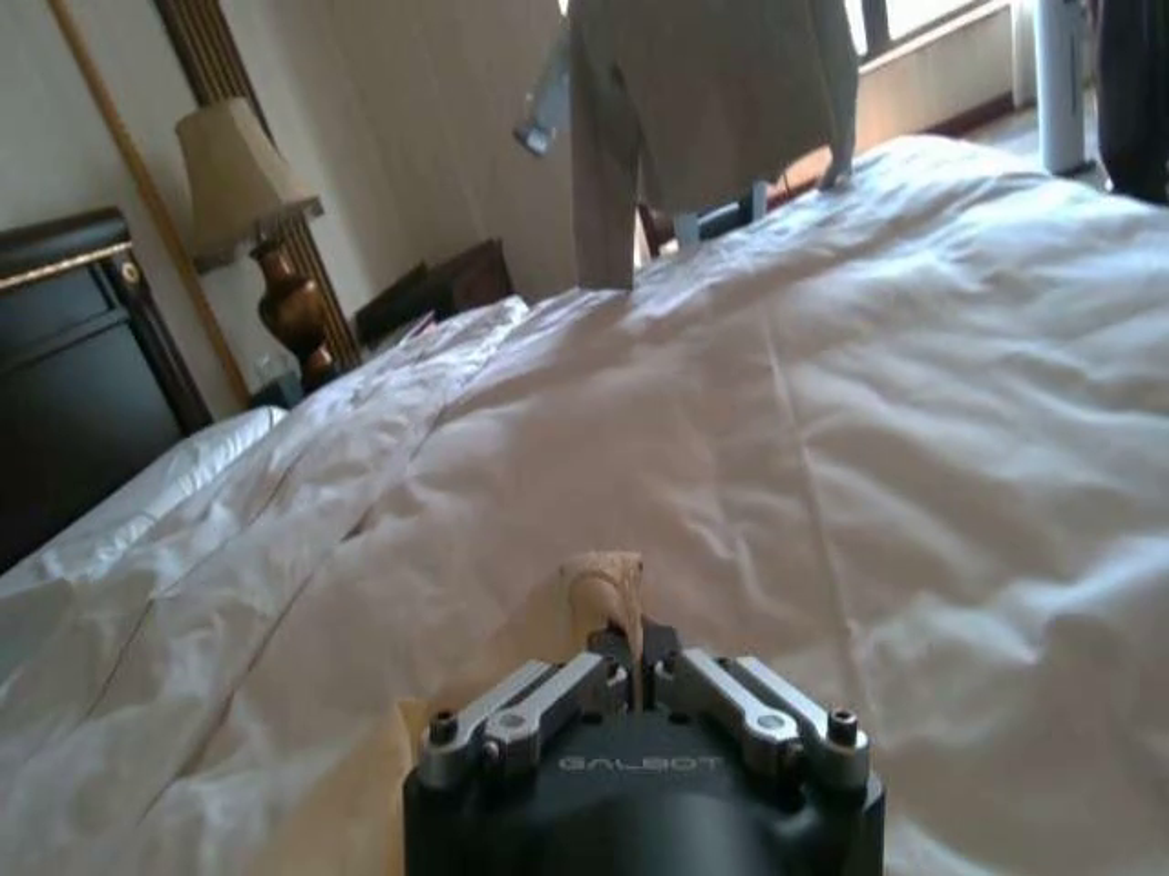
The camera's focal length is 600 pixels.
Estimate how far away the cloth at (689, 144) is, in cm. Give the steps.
Actual size ≈ 56.5 cm
Endpoints: (572, 144), (853, 144)
Size in pixels = 853 - 572 = 281 px
Distance = focal length × actual size / size in pixels = 600 × 56.5 / 281 = 120.6 cm
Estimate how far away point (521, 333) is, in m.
1.377
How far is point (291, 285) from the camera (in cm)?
204.7
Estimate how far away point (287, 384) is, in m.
1.949
